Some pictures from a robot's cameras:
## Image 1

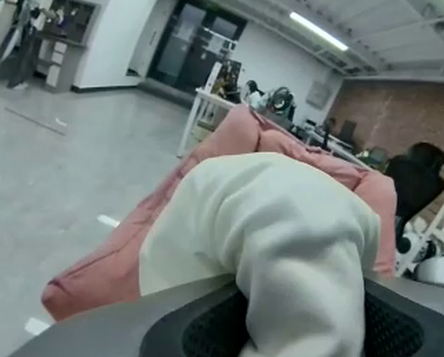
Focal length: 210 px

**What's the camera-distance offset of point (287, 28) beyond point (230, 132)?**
332 cm

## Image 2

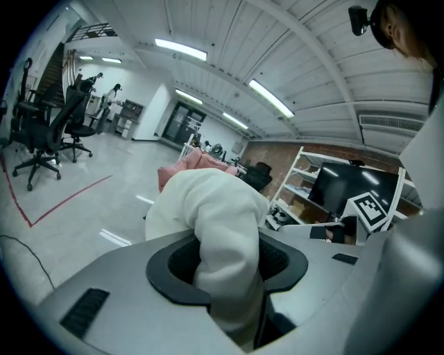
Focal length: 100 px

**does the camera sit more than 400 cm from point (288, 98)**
no

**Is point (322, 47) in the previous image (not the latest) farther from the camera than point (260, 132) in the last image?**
no

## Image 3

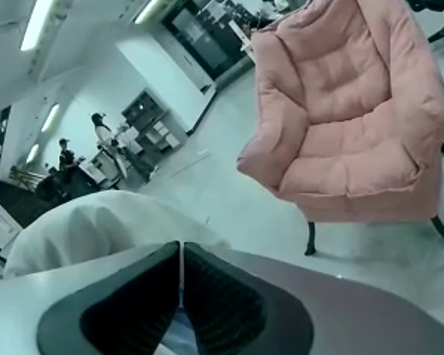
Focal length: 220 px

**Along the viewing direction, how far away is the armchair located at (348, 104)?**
80 cm

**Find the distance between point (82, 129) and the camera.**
471 cm

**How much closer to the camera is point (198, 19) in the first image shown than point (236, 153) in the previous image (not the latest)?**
125 cm

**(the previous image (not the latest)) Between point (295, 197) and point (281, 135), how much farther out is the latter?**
167 cm

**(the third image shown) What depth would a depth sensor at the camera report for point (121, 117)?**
439 cm

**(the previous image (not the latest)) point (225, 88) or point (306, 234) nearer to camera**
point (306, 234)

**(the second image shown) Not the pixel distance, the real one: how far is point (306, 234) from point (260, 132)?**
539 cm

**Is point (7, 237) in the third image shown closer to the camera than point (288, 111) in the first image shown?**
no

